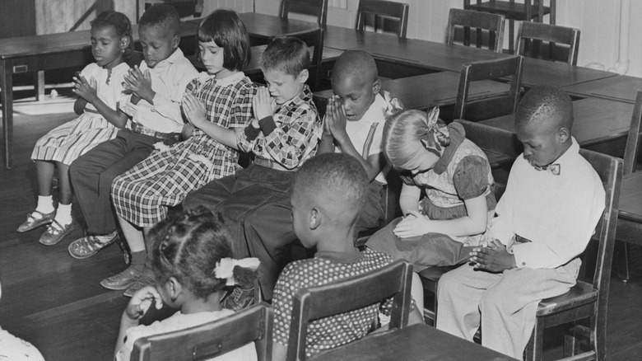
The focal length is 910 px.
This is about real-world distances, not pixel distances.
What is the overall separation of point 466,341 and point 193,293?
2.06 feet

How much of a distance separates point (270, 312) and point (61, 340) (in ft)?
5.16

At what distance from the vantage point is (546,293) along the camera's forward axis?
2.60 meters

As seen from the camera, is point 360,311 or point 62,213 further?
point 62,213

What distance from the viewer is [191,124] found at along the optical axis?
11.8 feet

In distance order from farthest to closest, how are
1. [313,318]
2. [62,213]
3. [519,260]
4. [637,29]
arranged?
[637,29], [62,213], [519,260], [313,318]

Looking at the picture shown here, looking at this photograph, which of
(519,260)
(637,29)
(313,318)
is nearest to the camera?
(313,318)

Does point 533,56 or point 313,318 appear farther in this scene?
point 533,56

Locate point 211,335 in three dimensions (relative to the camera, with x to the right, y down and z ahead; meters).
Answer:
(-0.21, 0.30, 1.74)

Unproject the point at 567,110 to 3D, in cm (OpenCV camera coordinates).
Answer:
(73, -20, 267)

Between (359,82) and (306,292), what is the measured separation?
1.44m

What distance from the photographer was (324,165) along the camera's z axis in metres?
2.21

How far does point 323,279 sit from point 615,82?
2753mm

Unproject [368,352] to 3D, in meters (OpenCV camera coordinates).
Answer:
(0.10, 0.35, 1.86)

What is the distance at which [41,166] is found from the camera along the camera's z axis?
404cm

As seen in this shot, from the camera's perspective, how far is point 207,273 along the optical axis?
208cm

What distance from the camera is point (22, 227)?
415 centimetres

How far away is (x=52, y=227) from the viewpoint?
160 inches

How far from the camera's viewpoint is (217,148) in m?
3.58

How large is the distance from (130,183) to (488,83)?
1850mm

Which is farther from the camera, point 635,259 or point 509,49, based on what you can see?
point 509,49

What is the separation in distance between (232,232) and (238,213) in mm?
73

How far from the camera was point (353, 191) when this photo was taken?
7.26 ft
